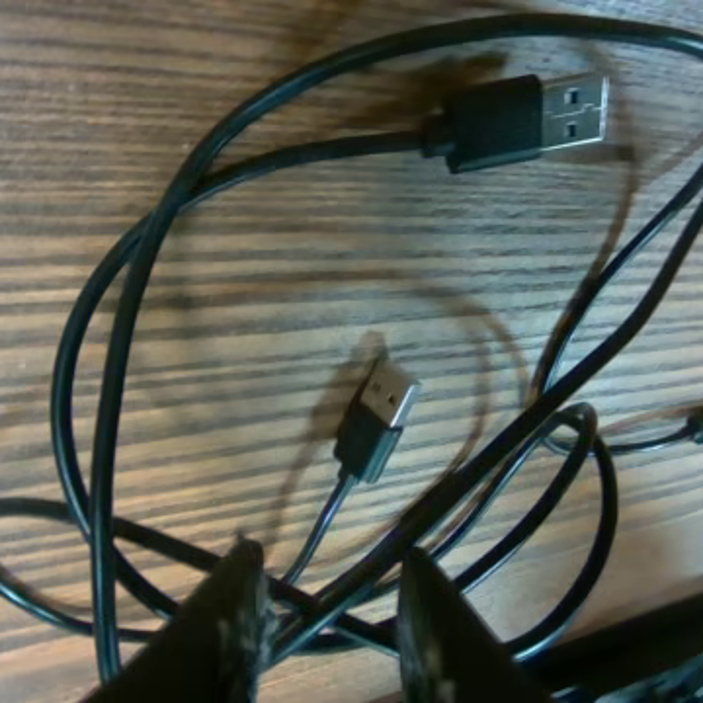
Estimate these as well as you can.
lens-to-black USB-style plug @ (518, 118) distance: 5in.
